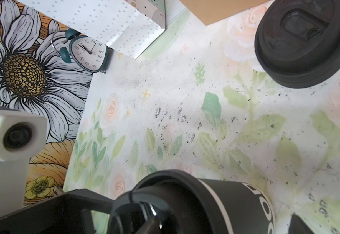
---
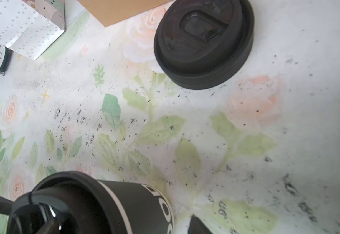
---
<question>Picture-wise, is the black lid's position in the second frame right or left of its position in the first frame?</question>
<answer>Left</answer>
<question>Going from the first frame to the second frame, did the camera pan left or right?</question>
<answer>Right</answer>
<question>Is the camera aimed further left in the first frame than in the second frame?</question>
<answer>Yes</answer>
